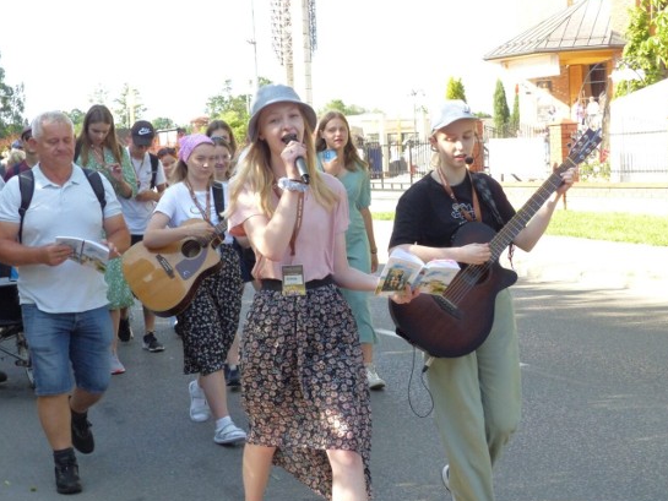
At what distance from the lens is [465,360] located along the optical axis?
4892 mm

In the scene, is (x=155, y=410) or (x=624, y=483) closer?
(x=624, y=483)

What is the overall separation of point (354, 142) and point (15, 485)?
3370 mm

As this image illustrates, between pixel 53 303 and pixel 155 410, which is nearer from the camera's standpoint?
pixel 53 303

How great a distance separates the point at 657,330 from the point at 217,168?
15.6 ft

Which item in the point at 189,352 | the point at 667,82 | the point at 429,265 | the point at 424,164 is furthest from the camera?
the point at 424,164

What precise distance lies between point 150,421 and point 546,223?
390 centimetres

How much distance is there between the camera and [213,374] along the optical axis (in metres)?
7.28

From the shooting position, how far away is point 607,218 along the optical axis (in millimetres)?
21592

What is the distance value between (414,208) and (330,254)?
0.45m

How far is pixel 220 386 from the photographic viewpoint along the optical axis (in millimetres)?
7308

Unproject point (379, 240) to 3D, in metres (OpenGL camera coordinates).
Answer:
(0.79, 0.17, -20.74)

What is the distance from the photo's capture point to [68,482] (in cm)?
639

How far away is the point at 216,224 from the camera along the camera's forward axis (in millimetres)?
7458

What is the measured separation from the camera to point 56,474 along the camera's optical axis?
6440 mm

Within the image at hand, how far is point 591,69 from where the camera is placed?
37377mm

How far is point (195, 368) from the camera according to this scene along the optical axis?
7.31 meters

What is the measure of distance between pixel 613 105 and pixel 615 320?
68.6 feet

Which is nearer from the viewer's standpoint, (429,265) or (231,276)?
(429,265)

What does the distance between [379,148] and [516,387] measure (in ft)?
113

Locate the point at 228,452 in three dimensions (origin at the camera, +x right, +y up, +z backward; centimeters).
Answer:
(-64, -122, -716)

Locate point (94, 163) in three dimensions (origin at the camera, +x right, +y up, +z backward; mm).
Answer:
(-1940, 706, -9613)

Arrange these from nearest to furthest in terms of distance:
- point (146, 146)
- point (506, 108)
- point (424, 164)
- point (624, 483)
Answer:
point (624, 483) < point (146, 146) < point (424, 164) < point (506, 108)
